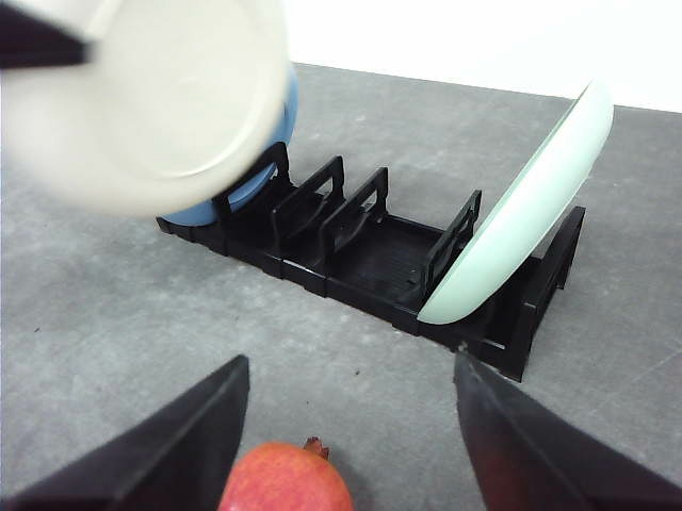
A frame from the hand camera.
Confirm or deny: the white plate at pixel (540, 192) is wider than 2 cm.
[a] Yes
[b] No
[a] Yes
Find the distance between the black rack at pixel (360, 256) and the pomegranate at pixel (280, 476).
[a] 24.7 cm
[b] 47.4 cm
[a] 24.7 cm
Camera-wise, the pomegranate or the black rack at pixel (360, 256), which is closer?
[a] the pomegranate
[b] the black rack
[a] the pomegranate
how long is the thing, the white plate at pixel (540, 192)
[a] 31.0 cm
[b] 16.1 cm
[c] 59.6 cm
[b] 16.1 cm
